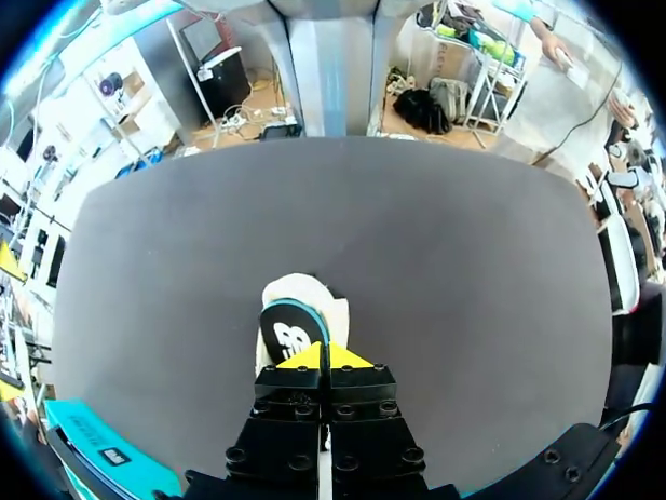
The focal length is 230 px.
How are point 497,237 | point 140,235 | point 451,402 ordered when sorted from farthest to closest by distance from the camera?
point 140,235
point 497,237
point 451,402

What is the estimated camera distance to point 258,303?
287mm

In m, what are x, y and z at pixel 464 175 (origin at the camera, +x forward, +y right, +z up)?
(0.360, 0.246, 0.140)

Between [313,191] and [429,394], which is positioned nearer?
[429,394]

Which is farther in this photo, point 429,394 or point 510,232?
point 510,232

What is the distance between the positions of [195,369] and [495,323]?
0.439 metres

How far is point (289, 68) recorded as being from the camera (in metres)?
0.524

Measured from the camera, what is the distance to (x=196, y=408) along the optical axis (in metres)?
0.226

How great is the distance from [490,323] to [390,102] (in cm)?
197.6

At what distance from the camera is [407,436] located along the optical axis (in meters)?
0.049

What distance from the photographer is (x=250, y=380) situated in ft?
0.809

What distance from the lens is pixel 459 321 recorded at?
266 millimetres

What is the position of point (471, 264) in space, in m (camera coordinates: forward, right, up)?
(0.296, 0.206, -0.020)

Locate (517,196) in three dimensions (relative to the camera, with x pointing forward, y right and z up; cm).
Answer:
(34.3, 37.7, 11.2)

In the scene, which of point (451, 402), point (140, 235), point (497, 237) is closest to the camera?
point (451, 402)

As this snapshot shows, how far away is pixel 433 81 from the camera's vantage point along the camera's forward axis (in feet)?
4.276

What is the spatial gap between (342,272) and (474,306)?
0.196 m

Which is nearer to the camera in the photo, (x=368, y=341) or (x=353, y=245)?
(x=368, y=341)

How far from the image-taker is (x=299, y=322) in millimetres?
178

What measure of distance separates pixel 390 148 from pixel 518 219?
28.3 centimetres

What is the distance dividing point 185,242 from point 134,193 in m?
0.277

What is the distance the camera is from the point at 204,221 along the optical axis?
342 mm

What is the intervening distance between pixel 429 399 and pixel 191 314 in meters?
0.351
